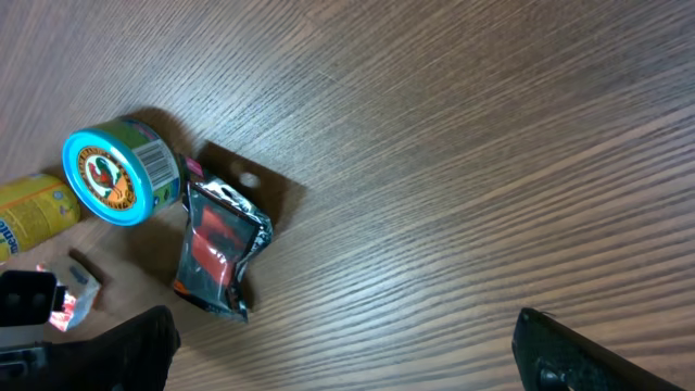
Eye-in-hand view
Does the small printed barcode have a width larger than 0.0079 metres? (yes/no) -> Yes
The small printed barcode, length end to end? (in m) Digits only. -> 0.028
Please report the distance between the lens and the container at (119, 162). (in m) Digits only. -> 0.226
